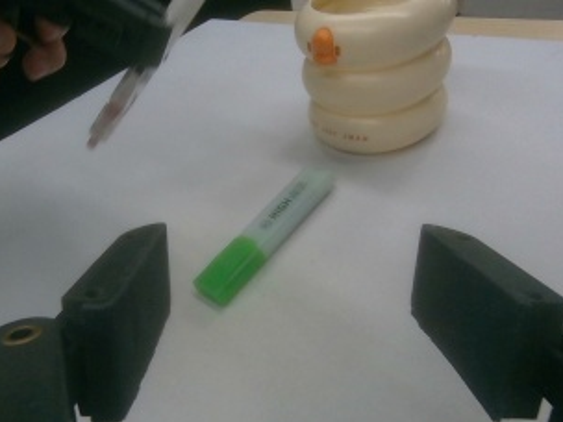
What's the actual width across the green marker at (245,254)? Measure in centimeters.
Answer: 2.2 cm
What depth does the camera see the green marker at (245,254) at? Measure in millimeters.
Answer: 235 mm
